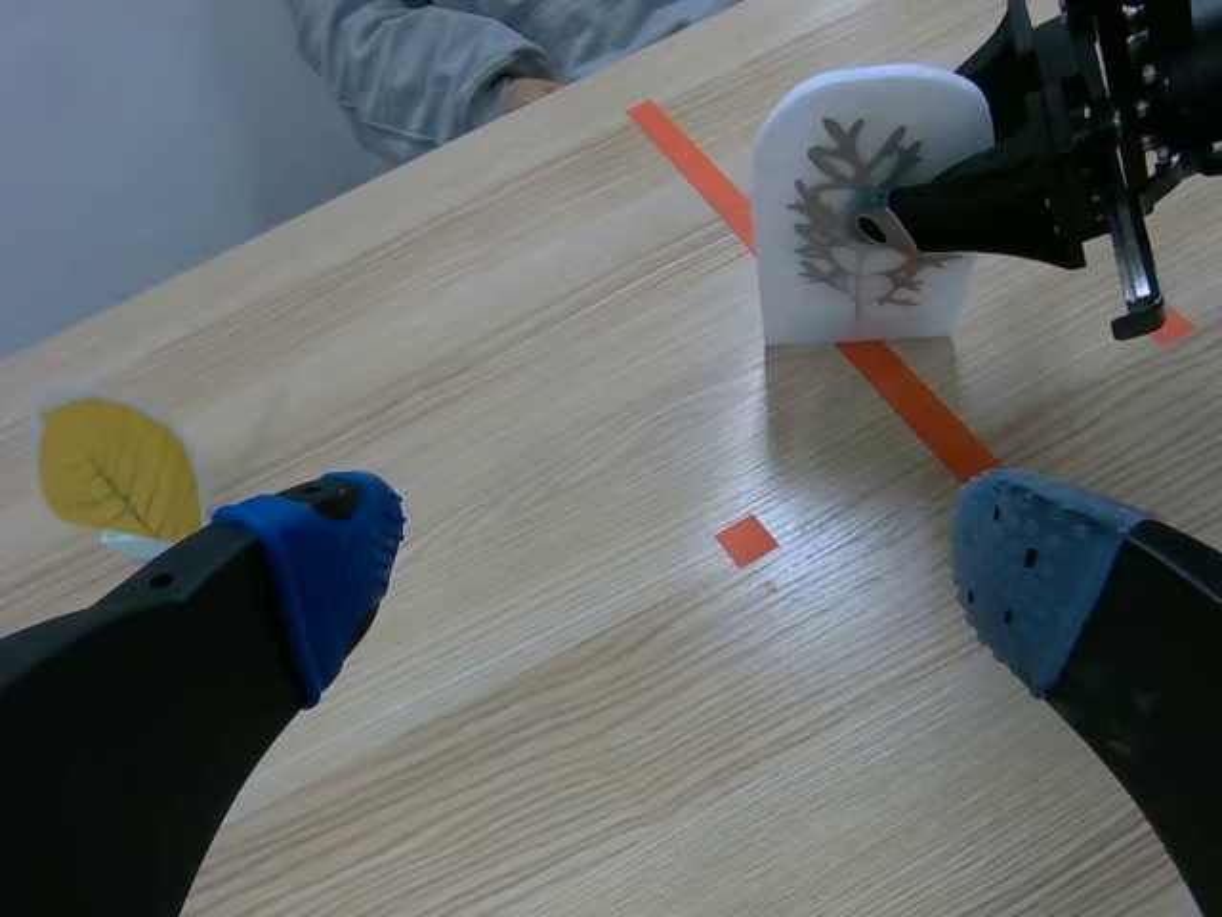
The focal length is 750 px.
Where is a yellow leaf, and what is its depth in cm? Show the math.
Location: (117, 472)
Edges: (40, 452), (197, 481)
Apparent size = sqrt((197 - 40)^2 + (481 - 452)^2) = 160 px
True size ≈ 7.0 cm
Depth = focal length * true size / apparent size = 750 * 7.0 / 160 = 32.8 cm
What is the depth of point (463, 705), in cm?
31.8
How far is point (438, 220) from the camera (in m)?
0.499
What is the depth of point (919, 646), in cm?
29.0
